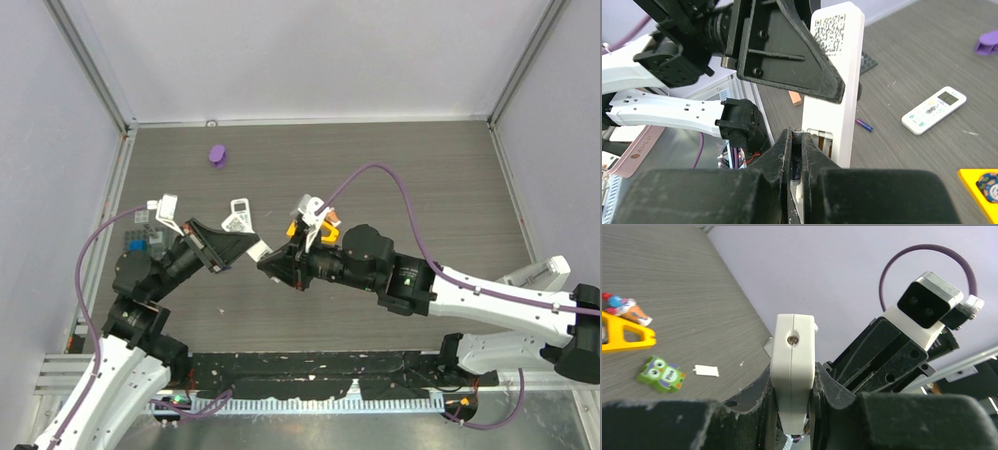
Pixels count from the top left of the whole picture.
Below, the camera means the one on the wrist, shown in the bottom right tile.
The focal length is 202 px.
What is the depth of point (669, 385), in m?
0.36
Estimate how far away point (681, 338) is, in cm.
46.1
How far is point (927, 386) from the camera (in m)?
0.91
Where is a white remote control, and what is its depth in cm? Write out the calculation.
Location: (793, 361)
Endpoints: (770, 373), (814, 375)
Span in the image = √((814 - 770)² + (375 - 373)²) = 44 px
Physical span ≈ 2.0 cm
Distance = focal length × physical span / span in the image = 202 × 2.0 / 44 = 9.2 cm
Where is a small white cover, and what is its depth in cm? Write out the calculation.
Location: (706, 370)
Endpoints: (692, 369), (718, 371)
Span in the image = √((718 - 692)² + (371 - 369)²) = 26 px
Physical span ≈ 6.3 cm
Distance = focal length × physical span / span in the image = 202 × 6.3 / 26 = 48.9 cm
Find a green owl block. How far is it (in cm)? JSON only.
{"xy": [661, 373], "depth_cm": 36.3}
